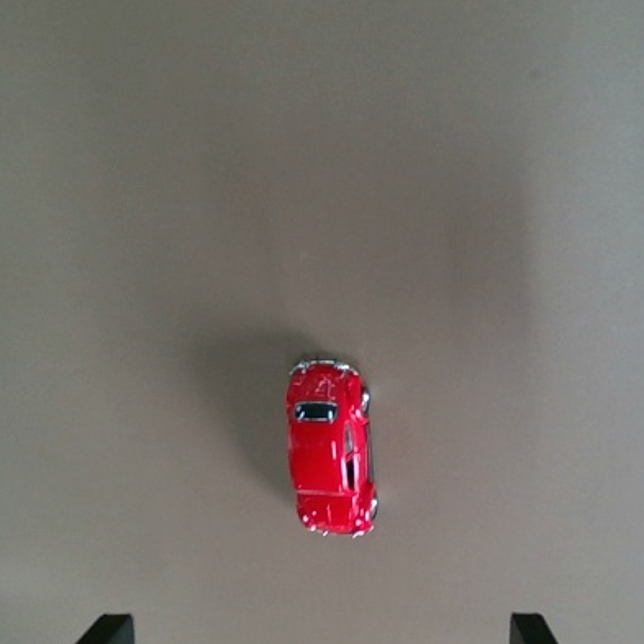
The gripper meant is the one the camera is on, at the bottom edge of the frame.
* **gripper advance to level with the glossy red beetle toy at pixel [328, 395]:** 0.191 meters
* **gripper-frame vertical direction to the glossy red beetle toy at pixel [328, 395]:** up
